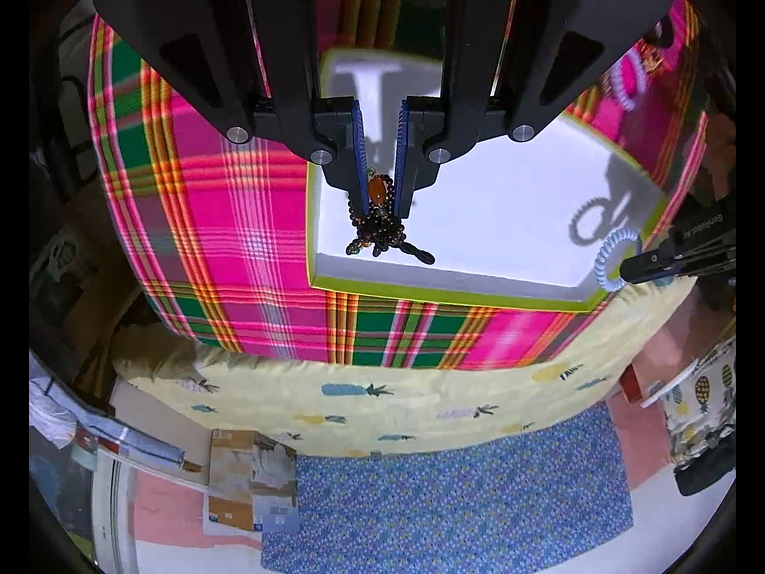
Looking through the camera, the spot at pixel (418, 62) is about 11 centimetres away.
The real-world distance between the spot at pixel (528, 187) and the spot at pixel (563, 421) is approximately 141 centimetres.
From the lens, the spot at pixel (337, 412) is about 72 centimetres away.
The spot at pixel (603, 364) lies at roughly 61 centimetres from the camera.
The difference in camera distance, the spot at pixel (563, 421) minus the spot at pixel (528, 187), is 84 centimetres.
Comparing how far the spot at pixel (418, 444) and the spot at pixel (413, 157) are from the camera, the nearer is the spot at pixel (413, 157).
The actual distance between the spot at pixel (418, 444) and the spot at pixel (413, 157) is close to 126 centimetres.
